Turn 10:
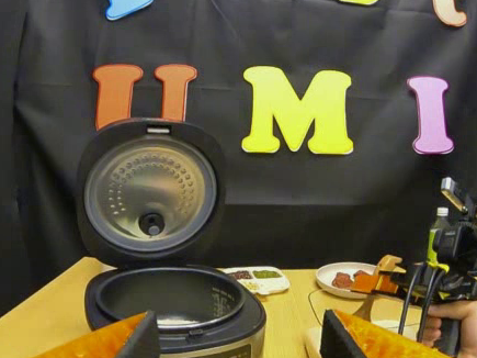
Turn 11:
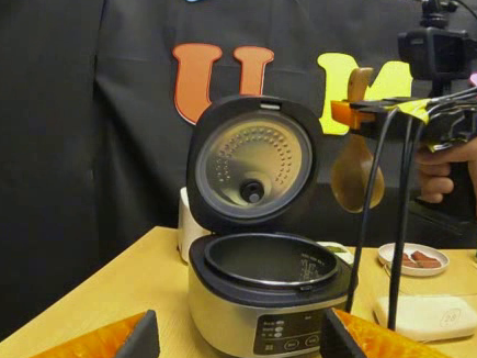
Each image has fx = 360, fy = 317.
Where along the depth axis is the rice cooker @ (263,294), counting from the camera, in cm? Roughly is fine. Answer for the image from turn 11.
About 40 cm.
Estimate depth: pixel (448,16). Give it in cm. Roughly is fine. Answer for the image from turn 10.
Pixel (448,16) sits about 96 cm away.
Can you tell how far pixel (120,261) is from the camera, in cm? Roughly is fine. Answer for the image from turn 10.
The depth is 50 cm.
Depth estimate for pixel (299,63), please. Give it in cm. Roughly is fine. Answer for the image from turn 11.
100 cm from the camera.
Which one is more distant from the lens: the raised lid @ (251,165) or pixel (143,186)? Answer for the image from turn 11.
Farther: pixel (143,186)
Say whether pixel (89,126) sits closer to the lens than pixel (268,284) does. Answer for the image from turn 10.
no
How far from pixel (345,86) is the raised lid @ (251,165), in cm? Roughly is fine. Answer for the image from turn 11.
About 61 cm.
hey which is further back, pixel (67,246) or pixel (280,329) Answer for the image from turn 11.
Pixel (67,246) is the farther one.
